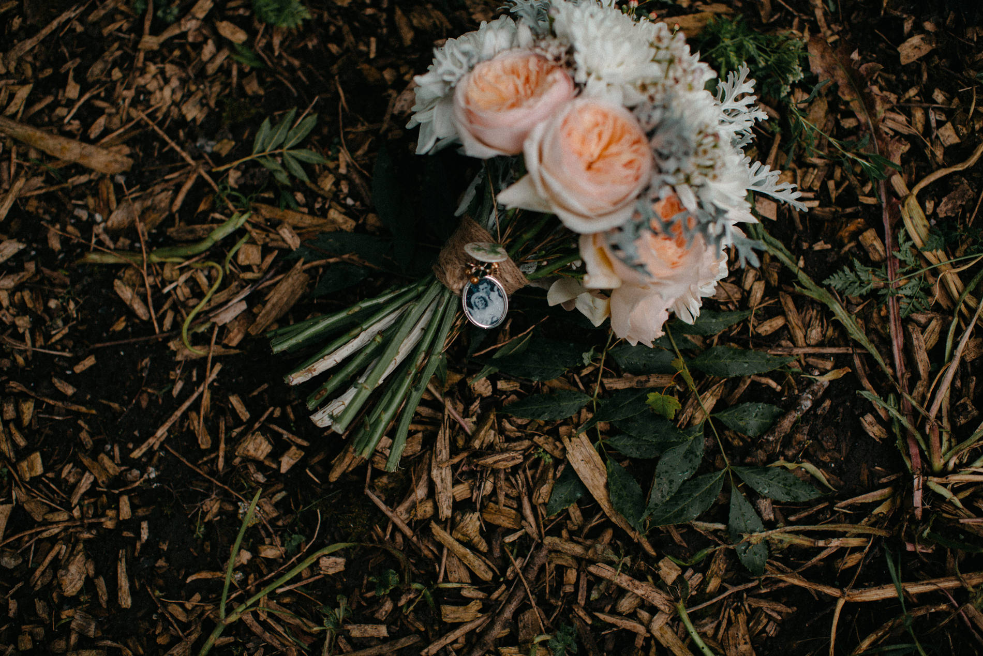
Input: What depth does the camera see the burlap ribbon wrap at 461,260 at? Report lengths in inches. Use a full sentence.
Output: The distance from the camera to the burlap ribbon wrap at 461,260 is 17.0 in.
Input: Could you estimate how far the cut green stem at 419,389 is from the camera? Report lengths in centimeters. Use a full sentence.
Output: The cut green stem at 419,389 lies at roughly 45.8 cm from the camera.
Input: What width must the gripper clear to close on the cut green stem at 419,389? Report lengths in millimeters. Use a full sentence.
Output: In reality, the cut green stem at 419,389 is 7 mm wide.
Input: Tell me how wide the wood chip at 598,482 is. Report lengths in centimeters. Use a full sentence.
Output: A grasp on the wood chip at 598,482 requires a jaw opening of about 1.8 cm.
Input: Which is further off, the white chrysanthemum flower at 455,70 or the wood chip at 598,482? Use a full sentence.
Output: Of the pair the white chrysanthemum flower at 455,70 and the wood chip at 598,482, the one farther out is the wood chip.
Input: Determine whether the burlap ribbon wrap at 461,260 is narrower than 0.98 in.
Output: no
